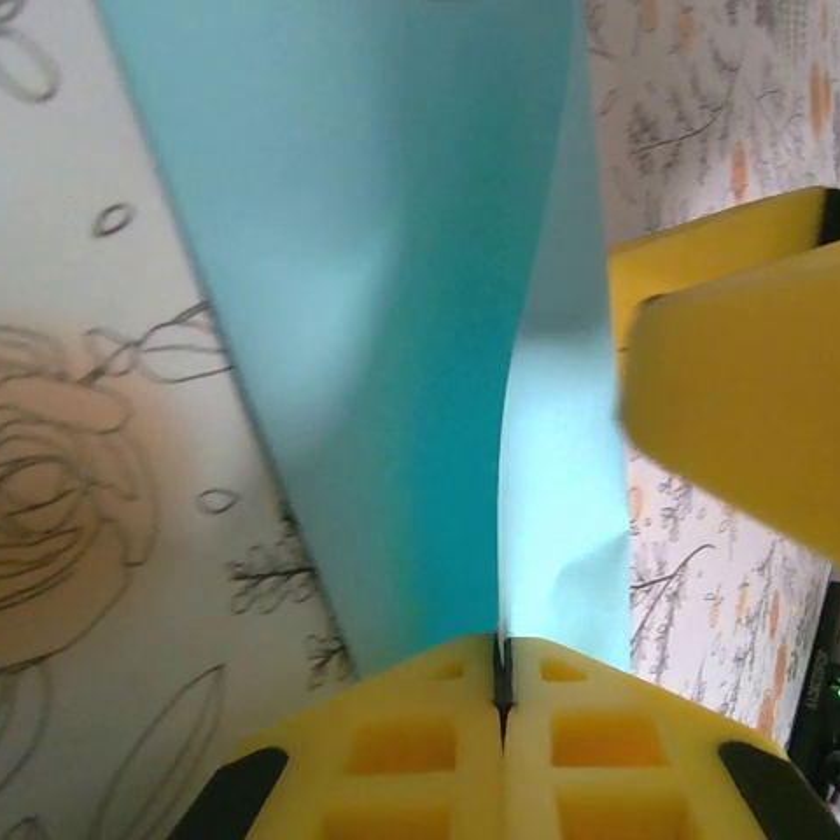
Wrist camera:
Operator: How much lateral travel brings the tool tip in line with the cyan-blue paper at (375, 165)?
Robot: left by 1.6 cm
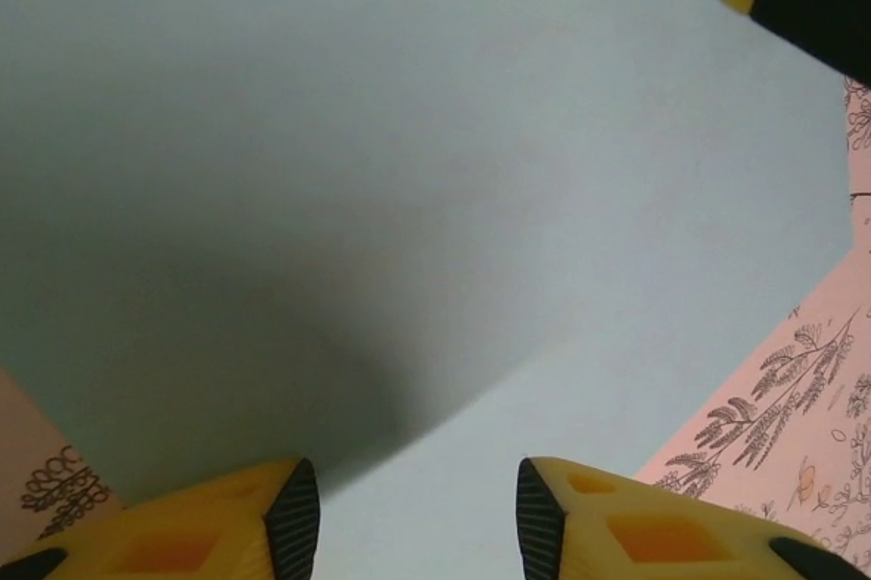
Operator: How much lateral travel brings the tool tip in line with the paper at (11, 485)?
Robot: left by 5.2 cm
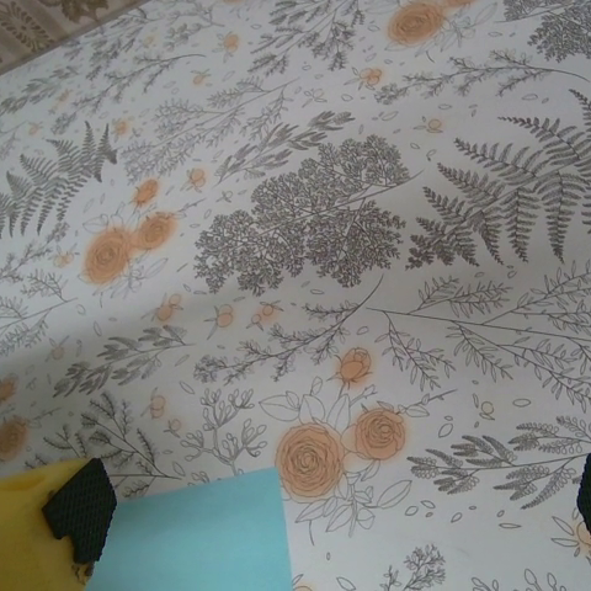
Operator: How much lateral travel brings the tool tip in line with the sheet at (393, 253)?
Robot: right by 3.1 cm
